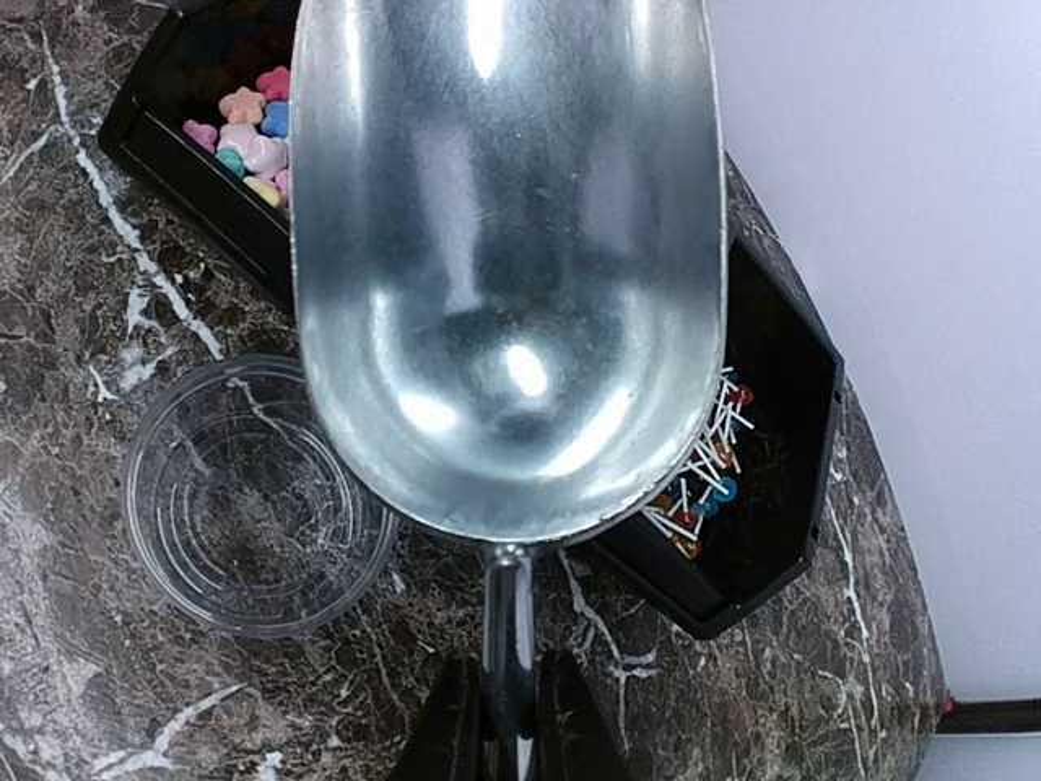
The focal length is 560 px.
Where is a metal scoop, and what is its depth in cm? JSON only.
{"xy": [508, 161], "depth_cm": 8.1}
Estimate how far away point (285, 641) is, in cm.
18.5
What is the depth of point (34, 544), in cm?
14.7
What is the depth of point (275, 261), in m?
0.189
